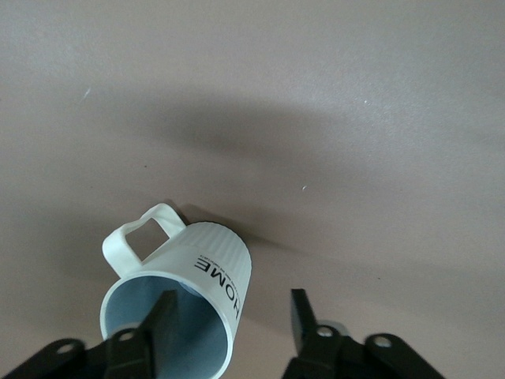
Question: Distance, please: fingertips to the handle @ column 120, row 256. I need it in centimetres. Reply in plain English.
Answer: The gap from the gripper tips to the handle @ column 120, row 256 is around 7.7 cm.

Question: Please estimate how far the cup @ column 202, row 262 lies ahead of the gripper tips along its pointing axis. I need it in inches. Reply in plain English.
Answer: To be level with the cup @ column 202, row 262, the gripper must still advance 1.3 in.

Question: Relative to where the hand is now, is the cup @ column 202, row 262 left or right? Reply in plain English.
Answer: In this image, the cup @ column 202, row 262 sits on the gripper's left.

